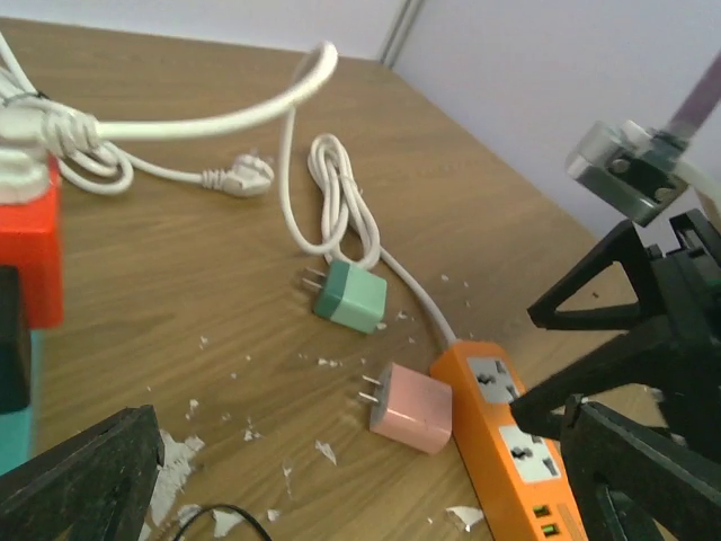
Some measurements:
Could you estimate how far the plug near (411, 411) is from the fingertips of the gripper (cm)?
16.9
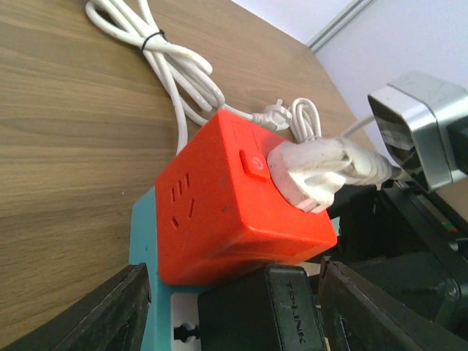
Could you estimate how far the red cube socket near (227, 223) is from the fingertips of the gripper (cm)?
1.9
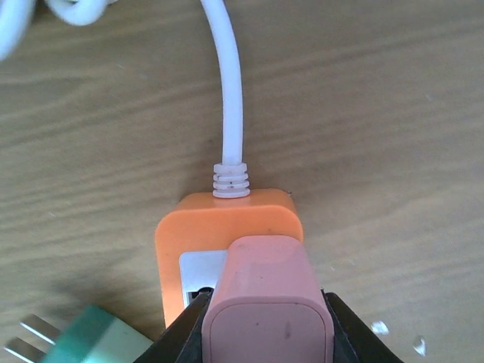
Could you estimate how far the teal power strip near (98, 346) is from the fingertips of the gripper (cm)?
7.2
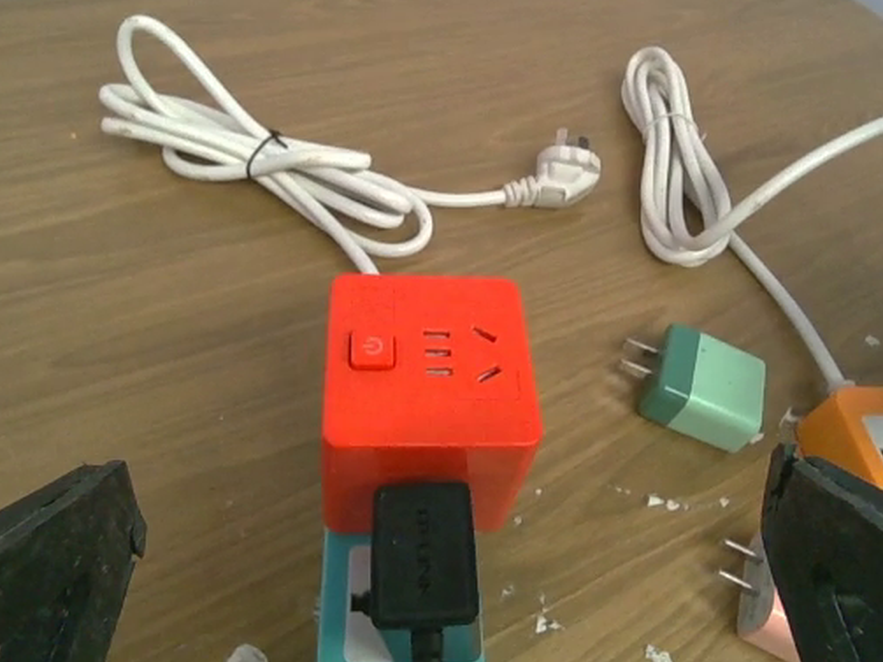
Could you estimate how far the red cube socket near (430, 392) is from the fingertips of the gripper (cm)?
9.4
